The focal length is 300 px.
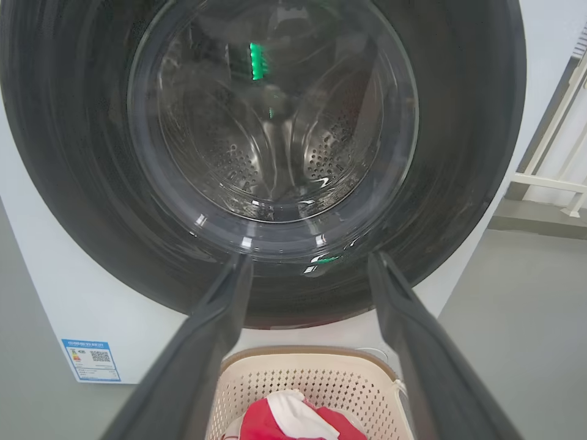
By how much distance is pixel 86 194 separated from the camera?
1.062 ft

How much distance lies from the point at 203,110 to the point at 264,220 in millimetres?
160

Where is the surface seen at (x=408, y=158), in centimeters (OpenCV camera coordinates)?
(13.8, -7.2, 35.1)

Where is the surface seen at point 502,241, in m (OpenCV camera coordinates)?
(1.001, 0.104, 1.347)

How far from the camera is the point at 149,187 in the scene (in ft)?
1.19

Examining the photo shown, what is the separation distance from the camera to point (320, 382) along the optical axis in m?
0.52

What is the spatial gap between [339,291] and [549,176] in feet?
5.99

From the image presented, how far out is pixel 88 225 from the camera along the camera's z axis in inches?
13.25

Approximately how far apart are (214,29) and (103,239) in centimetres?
25.6

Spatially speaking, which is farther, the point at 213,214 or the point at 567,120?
the point at 567,120

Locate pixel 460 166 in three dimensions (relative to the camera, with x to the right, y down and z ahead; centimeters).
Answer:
(18.8, -6.0, 32.5)

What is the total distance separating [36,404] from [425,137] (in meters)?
0.74

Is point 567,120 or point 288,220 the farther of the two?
point 567,120

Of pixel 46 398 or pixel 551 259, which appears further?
pixel 551 259

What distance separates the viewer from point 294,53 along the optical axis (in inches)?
12.60

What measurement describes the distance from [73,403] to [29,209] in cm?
37.8

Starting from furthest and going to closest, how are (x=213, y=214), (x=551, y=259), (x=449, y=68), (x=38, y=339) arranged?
(x=551, y=259) > (x=38, y=339) > (x=213, y=214) > (x=449, y=68)

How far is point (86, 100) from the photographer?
0.966 feet

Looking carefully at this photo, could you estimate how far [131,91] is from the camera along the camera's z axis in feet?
1.04

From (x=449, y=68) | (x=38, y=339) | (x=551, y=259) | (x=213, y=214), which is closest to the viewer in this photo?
(x=449, y=68)

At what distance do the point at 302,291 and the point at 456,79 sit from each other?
0.30m

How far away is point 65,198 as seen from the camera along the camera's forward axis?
319 mm

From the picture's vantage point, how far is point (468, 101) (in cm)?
29.5
